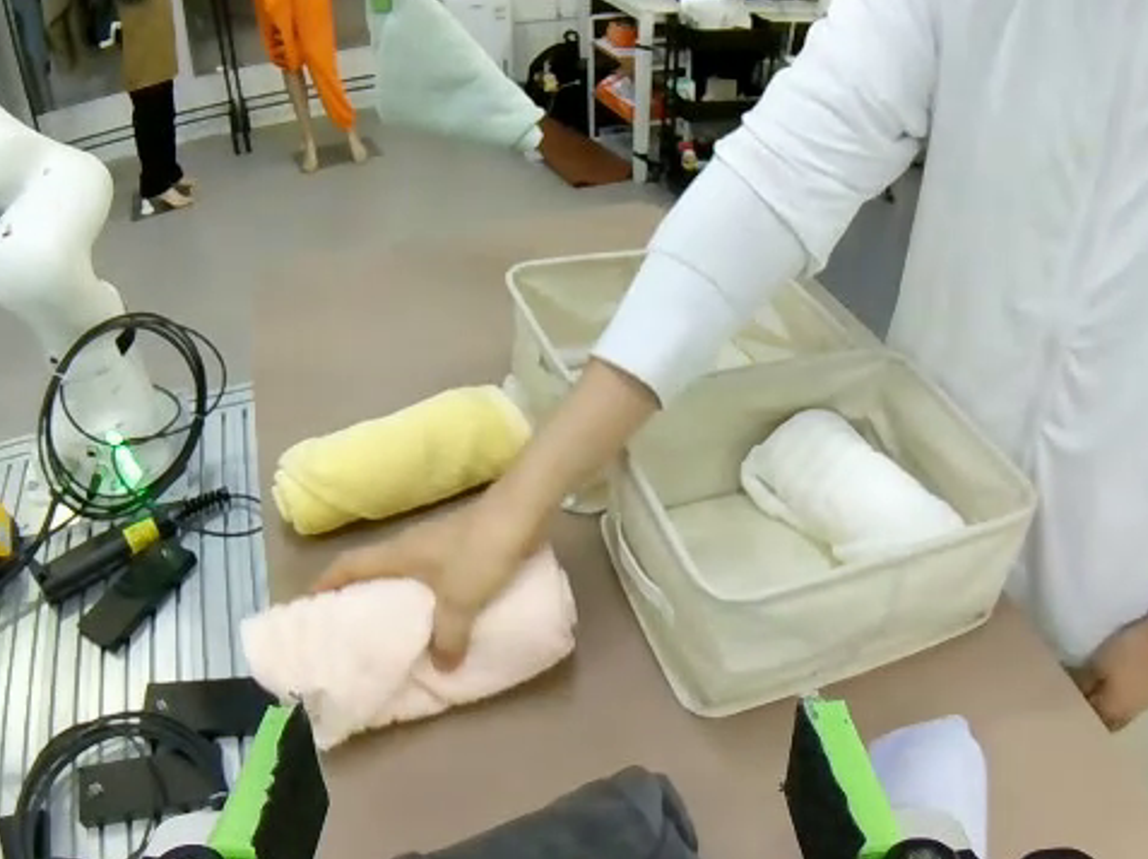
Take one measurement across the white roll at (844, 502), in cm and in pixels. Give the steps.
Actual size: about 9.3 cm
Edges: (814, 539), (885, 454)
Size in the image = sqrt((885 - 814)^2 + (539 - 454)^2) = 111 px
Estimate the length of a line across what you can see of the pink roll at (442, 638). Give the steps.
Actual size: about 22.5 cm
Edges: (264, 687), (572, 603)
Size in the image = sqrt((572 - 264)^2 + (687 - 603)^2) = 319 px
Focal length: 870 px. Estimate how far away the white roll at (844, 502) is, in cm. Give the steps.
Depth = focal length * actual size / size in the image = 870 * 9.3 / 111 = 72.9 cm
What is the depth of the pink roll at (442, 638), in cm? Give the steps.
Depth = focal length * actual size / size in the image = 870 * 22.5 / 319 = 61.4 cm
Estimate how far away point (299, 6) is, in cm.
310.4
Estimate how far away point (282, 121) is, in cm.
405.3
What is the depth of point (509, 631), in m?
0.591
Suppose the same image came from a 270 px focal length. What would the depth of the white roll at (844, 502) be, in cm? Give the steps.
Depth = focal length * actual size / size in the image = 270 * 9.3 / 111 = 22.6 cm
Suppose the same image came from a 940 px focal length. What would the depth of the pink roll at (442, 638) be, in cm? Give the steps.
Depth = focal length * actual size / size in the image = 940 * 22.5 / 319 = 66.3 cm
